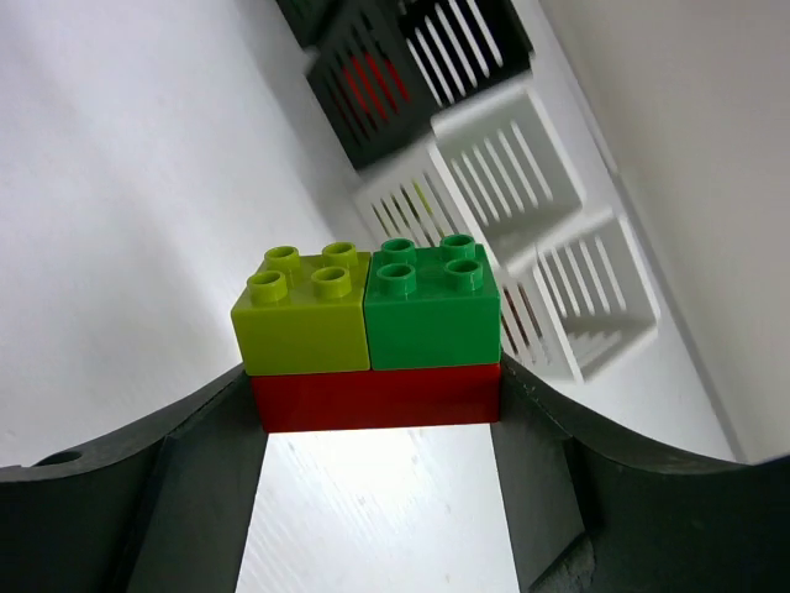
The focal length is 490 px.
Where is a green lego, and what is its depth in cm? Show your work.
Position in the image: (432, 299)
Opposite edges: (364, 306), (499, 297)
Size in the image = sqrt((499 - 364)^2 + (306 - 297)^2) = 135 px
Physical size ≈ 3.1 cm
Distance = focal length * physical size / size in the image = 490 * 3.1 / 135 = 11.3 cm
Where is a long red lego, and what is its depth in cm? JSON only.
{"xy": [451, 394], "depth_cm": 12.5}
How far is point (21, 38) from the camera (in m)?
0.254
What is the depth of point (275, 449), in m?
0.291
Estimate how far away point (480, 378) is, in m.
0.122
